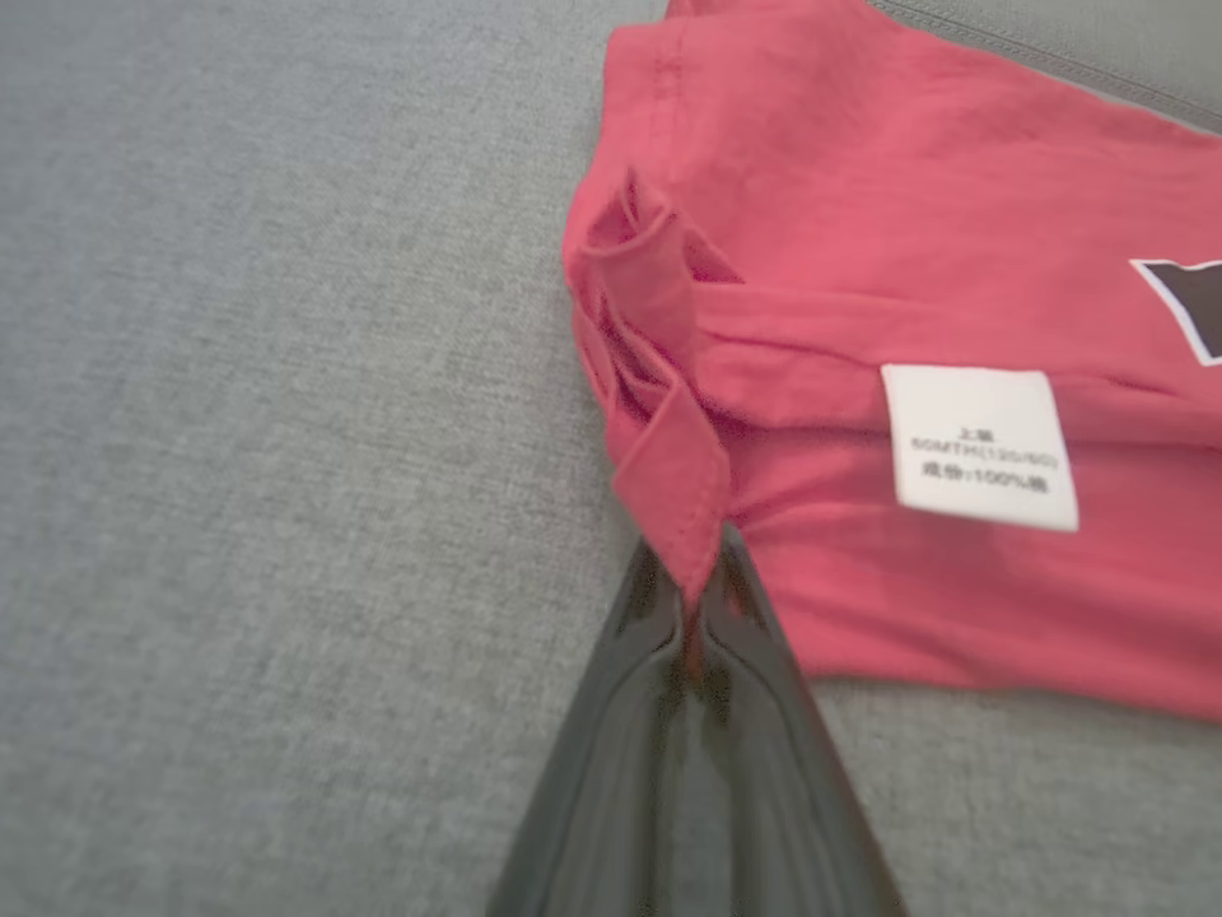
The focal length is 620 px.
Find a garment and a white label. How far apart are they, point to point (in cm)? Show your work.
Garment: at (867, 201), depth ≈ 14.9 cm
White label: at (979, 450), depth ≈ 9.3 cm
Gap across the image ≈ 6.3 cm
Depth gap = 14.9 - 9.3 = 5.6 cm
Distance = √(gap across the image² + depth gap²) = √(6.3² + 5.6²) = 8.4 cm
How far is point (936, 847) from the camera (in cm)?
8.4
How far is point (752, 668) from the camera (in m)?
0.073
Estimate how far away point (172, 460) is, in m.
0.091
